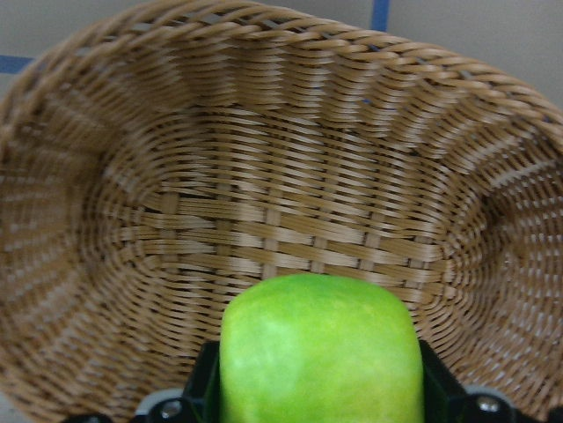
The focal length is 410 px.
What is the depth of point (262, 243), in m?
0.257
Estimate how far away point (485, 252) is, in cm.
27.1
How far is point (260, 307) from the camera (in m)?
0.133
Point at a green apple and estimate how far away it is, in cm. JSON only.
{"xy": [319, 348], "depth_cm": 12.1}
